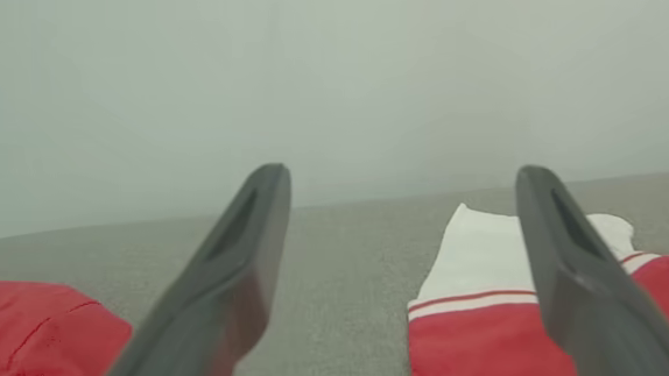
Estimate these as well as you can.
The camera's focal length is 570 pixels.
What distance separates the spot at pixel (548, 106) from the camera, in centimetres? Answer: 62 centimetres, roughly.
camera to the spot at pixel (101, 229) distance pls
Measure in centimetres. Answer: It's 48 centimetres away.
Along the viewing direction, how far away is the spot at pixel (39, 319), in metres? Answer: Roughly 0.28 metres from the viewpoint.
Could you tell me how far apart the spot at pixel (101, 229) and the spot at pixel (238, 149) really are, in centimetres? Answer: 18 centimetres or so.
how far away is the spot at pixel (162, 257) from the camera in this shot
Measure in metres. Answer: Looks like 0.41 metres.
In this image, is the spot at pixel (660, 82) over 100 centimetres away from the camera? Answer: no
